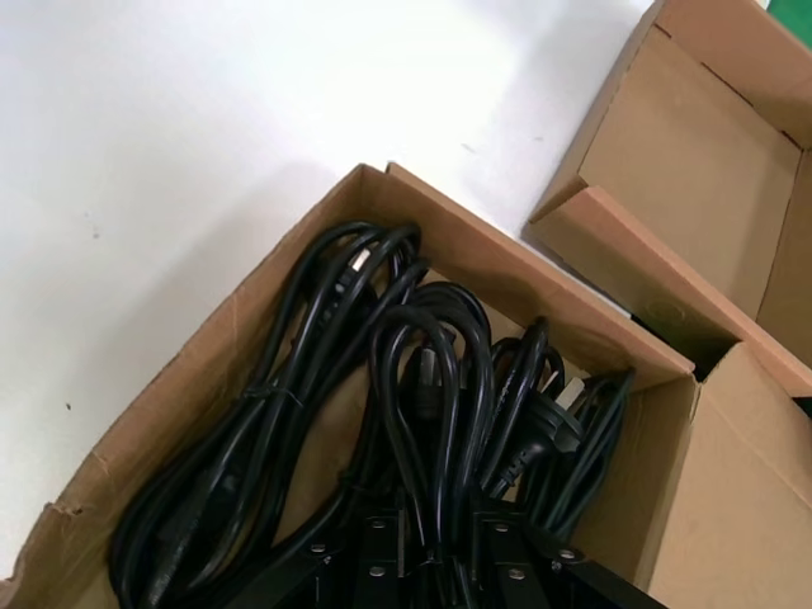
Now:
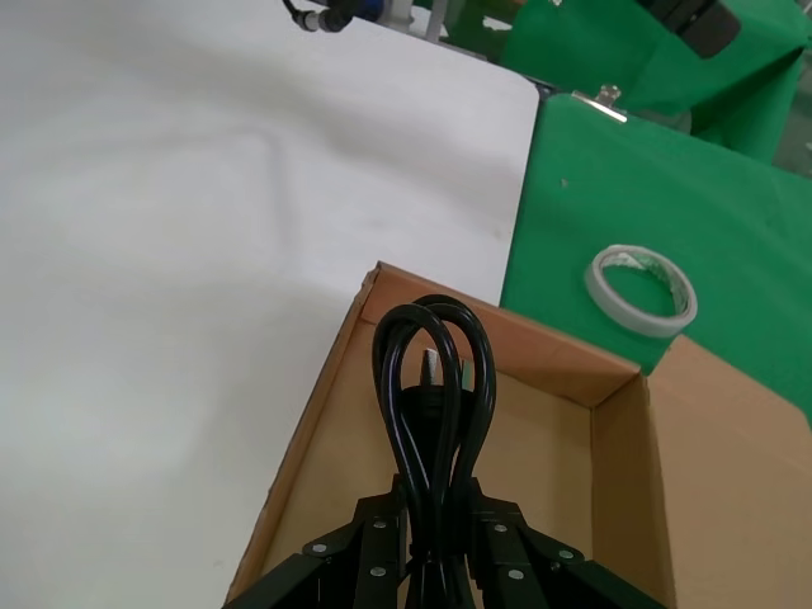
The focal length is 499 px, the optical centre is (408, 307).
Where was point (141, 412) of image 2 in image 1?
[487, 34]
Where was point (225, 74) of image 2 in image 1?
out of view
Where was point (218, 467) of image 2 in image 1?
[539, 86]
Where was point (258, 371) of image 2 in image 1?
[564, 35]
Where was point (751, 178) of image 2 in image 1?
out of view
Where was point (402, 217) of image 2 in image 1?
out of view
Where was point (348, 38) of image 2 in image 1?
out of view
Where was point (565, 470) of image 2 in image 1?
[773, 180]
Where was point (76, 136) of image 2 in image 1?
out of view
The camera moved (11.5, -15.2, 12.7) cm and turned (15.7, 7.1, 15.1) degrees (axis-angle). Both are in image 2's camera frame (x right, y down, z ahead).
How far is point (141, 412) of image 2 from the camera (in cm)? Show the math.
Match in image 1: (487, 34)
Lens distortion: small
With the camera's turn undone = (487, 34) rotated by (-15.7, -7.1, -15.1) degrees = (371, 189)
Parallax in x = 371 − 141 = 230 px
Pixels from centre = 371 − 408 = -37 px
Depth = (focal length × move right − pixels from centre × move ahead) ÷ parallax = (499 × 11.5 − (-37) × 12.7) ÷ 230 = (5738.5 − (-469.9)) ÷ 230 = 6208.4 ÷ 230 = 27.0 cm
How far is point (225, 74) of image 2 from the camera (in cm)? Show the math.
Match in image 1: out of view, so can't triangulate
Depth by eye ≈ 48.7 cm
